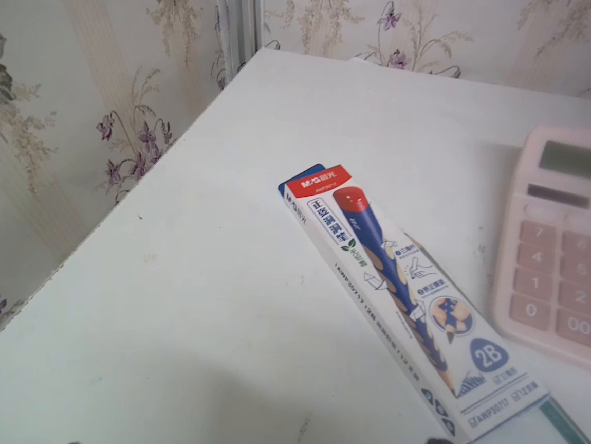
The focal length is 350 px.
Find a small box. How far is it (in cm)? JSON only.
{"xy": [451, 354], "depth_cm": 17.5}
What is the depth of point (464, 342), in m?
0.178
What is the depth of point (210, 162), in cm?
30.4
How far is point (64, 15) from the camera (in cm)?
25.8
